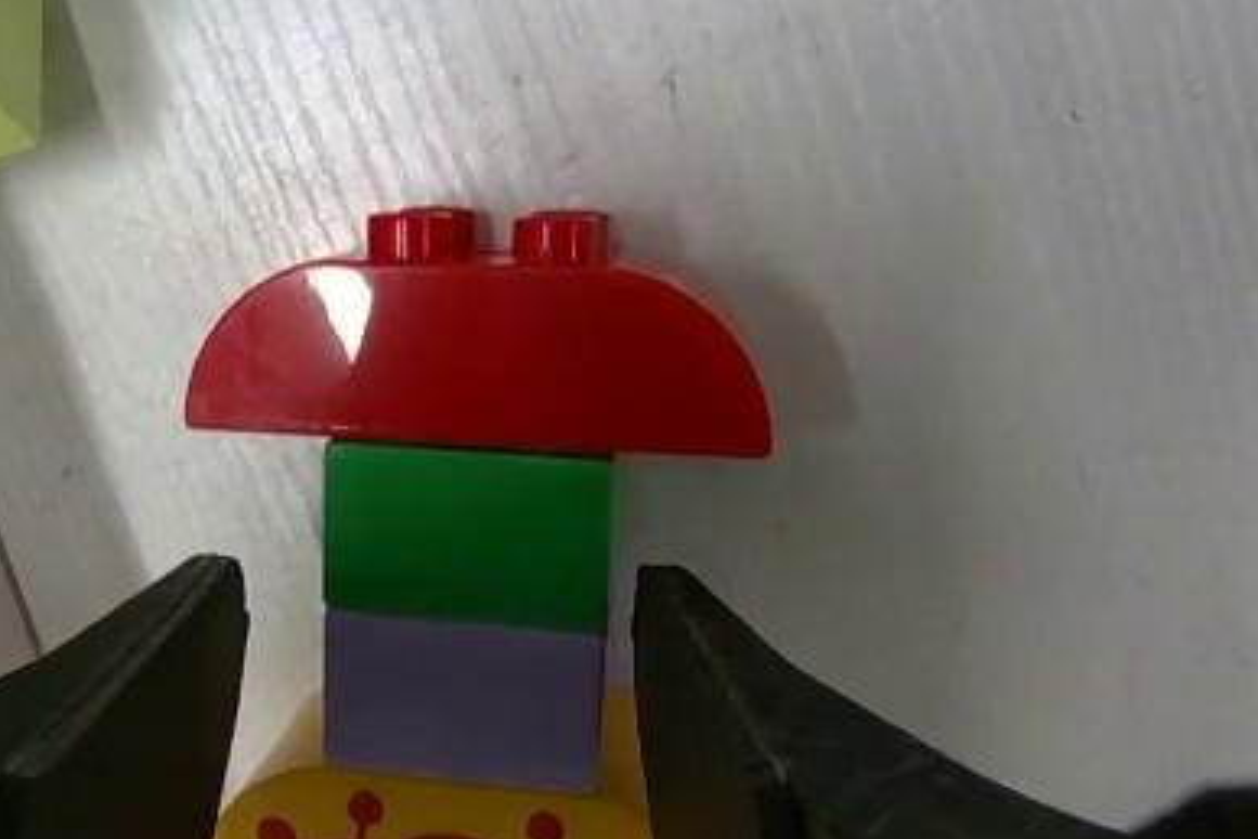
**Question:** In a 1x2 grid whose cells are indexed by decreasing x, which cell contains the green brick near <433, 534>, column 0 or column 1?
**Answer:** Column 1

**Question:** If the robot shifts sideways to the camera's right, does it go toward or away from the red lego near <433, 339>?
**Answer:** Away from

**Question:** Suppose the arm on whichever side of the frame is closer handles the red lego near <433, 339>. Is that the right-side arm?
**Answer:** No

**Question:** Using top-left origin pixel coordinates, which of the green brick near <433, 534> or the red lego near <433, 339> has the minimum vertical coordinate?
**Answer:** The red lego

